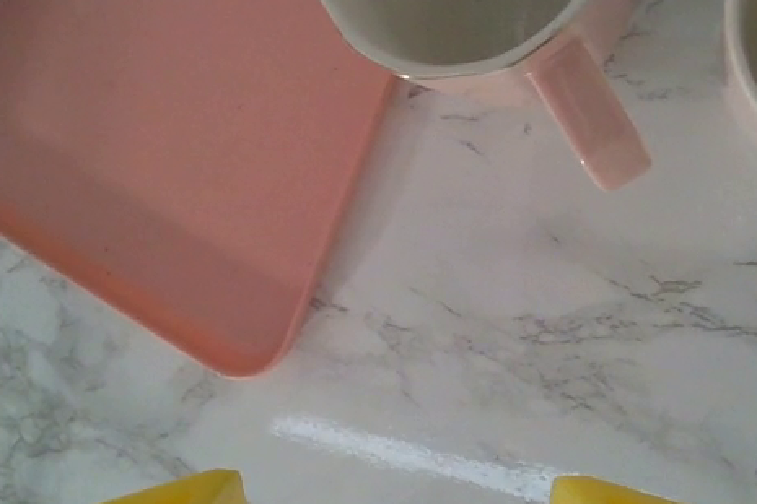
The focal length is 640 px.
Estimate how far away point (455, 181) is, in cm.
27.4
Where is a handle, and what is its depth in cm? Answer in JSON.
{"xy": [573, 85], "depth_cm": 15.7}
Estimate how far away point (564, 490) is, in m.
0.086
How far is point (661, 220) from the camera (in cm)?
24.4
